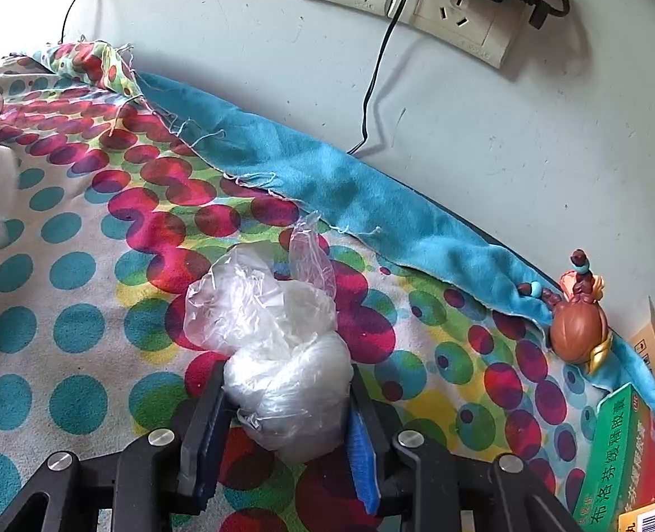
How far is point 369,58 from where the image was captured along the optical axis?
0.226m

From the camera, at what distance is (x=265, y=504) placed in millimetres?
95

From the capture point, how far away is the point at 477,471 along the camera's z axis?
2.69 inches

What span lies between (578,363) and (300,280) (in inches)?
7.67

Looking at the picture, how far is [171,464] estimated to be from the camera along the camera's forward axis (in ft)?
0.211

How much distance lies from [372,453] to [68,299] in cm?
13.8

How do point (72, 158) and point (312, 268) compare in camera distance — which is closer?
point (312, 268)

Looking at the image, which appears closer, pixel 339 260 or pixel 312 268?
pixel 312 268

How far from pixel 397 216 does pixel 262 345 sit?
0.152 metres

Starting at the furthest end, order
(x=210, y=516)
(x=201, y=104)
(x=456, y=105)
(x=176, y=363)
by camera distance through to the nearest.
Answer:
(x=201, y=104) → (x=456, y=105) → (x=176, y=363) → (x=210, y=516)

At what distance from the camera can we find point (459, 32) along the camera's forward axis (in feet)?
0.599

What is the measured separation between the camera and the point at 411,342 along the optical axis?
161 mm

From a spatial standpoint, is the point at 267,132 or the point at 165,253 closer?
the point at 165,253

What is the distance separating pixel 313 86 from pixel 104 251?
0.678 feet

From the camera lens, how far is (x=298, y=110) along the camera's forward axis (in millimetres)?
275

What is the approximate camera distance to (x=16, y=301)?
10.8cm

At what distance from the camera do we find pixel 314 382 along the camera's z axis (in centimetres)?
8.9

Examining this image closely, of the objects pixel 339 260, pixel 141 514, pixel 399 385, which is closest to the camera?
pixel 141 514

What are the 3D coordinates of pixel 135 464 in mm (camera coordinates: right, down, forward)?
(-41, 43, 57)

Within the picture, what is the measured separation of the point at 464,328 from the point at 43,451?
20.6 cm

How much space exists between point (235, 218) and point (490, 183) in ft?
0.641

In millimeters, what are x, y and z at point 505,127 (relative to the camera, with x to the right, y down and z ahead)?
(134, -103, 216)

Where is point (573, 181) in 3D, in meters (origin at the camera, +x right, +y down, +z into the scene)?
(0.194, -0.067, 0.212)
